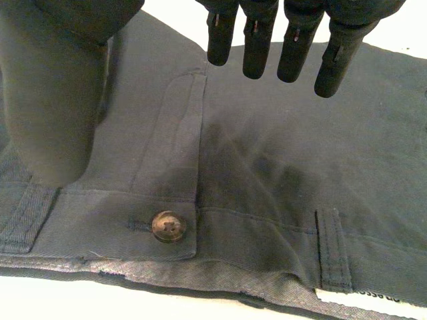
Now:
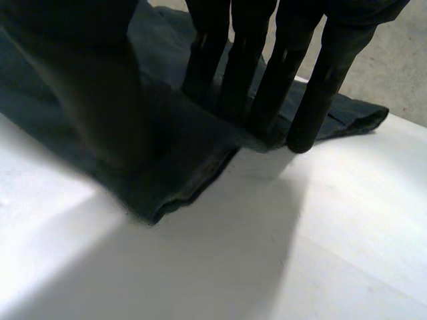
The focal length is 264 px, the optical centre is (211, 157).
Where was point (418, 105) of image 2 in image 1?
out of view
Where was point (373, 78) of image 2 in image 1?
out of view
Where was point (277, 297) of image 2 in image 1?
out of view
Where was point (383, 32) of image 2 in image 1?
out of view
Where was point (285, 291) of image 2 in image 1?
out of view
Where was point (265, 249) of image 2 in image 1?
out of view
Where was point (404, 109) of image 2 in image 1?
out of view
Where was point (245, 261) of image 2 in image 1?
out of view
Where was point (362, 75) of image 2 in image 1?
out of view
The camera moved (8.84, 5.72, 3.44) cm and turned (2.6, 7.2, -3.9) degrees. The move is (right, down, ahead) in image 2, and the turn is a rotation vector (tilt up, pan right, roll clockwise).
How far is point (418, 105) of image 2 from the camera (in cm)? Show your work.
Same point in image 1: out of view, so can't triangulate
Depth by eye ≈ 53.6 cm
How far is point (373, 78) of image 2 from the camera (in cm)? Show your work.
Same point in image 1: out of view, so can't triangulate
Depth by eye ≈ 55.1 cm
